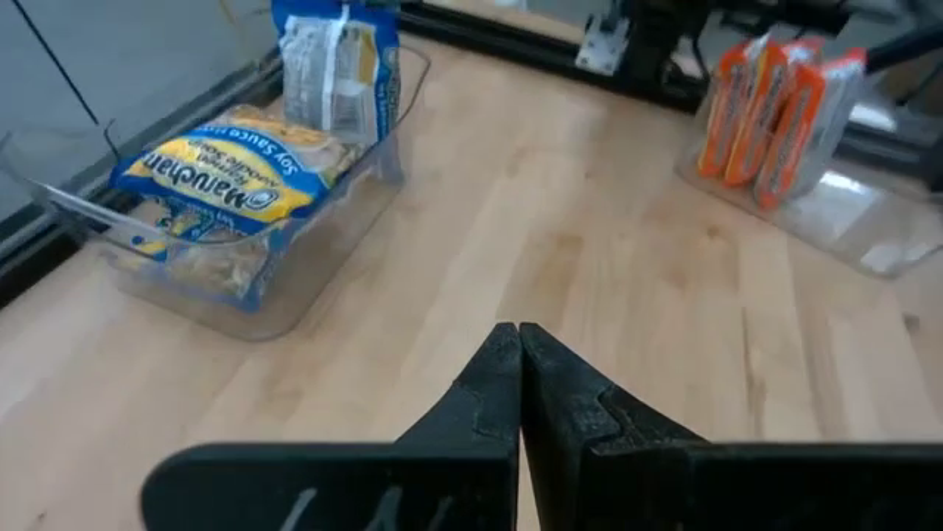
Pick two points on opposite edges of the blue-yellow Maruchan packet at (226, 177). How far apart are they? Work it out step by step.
Real span ≈ 12.7 cm
Edge pixels: (162, 275), (266, 116)
Apparent span = √((266 - 162)² + (275 - 116)²) = 190 px
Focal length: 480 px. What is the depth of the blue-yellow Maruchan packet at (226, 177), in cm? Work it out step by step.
Distance from the camera = focal length × real span / apparent span = 480 × 12.7 / 190 = 32.1 cm
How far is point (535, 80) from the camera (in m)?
0.601
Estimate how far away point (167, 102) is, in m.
0.430
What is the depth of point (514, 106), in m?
0.555
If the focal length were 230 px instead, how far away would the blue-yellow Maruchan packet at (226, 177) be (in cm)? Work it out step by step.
Distance from the camera = focal length × real span / apparent span = 230 × 12.7 / 190 = 15.4 cm
